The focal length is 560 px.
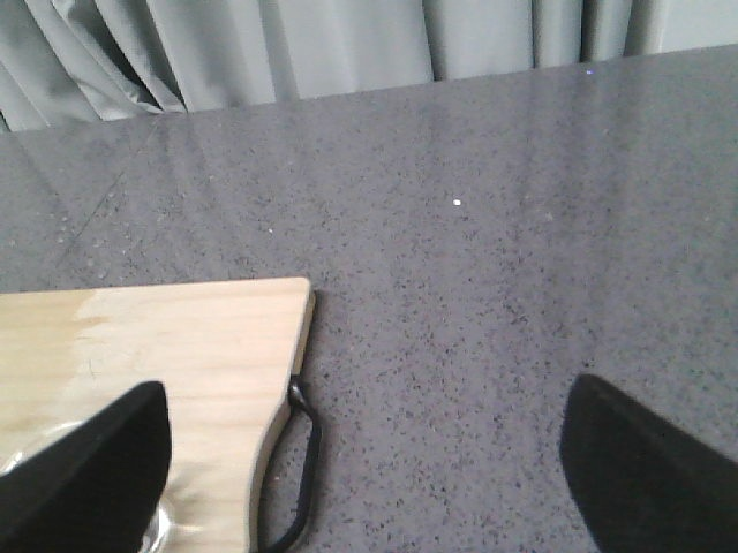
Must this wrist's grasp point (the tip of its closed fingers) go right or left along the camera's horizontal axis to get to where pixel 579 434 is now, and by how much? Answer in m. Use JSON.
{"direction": "right", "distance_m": 0.034}

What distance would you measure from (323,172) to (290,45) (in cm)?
21.4

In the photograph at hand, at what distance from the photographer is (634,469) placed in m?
0.081

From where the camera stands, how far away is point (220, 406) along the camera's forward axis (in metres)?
0.305

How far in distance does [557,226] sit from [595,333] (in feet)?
0.347

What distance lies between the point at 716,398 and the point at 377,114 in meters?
0.419

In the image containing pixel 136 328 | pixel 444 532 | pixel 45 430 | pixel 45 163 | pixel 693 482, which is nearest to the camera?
pixel 693 482

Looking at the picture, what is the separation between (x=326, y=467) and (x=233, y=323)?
113 mm

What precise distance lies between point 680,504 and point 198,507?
238mm

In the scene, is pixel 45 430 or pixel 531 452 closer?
pixel 531 452

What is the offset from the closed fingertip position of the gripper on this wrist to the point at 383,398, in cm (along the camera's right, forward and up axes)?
(0.5, 19.9, -4.3)

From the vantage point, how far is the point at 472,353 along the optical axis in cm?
33.3

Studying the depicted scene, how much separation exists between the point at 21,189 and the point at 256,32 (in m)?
0.296

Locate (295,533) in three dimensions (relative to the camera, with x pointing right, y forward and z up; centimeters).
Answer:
(-3.5, 25.3, -12.0)

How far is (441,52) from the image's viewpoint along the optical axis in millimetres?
641

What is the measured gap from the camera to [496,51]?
24.78 inches

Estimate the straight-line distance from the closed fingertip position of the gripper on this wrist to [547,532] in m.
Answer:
0.175

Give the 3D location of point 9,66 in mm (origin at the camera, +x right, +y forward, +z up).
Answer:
(-406, 635, 222)

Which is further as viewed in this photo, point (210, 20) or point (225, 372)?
point (210, 20)

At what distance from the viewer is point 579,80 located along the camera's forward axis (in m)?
0.595

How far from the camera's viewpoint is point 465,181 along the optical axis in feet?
1.558

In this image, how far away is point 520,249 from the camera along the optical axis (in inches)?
15.70

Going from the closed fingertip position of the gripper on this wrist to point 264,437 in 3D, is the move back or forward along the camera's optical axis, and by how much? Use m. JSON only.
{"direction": "forward", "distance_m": 0.169}

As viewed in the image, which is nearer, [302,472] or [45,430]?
[302,472]

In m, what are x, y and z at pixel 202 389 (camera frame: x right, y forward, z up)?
(-0.095, 0.315, -0.070)

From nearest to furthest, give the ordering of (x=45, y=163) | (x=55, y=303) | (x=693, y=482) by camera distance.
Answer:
(x=693, y=482), (x=55, y=303), (x=45, y=163)

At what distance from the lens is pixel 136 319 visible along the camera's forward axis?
0.369 meters
